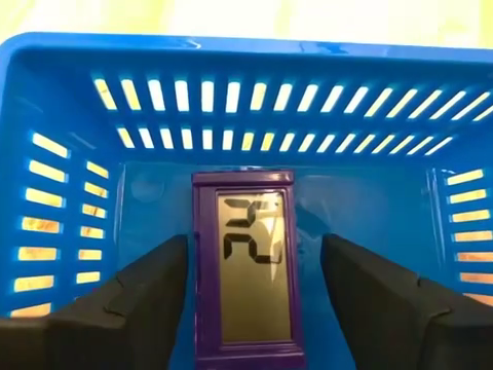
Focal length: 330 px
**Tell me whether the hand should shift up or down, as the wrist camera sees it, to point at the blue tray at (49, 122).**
Up.

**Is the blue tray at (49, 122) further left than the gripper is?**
Yes.

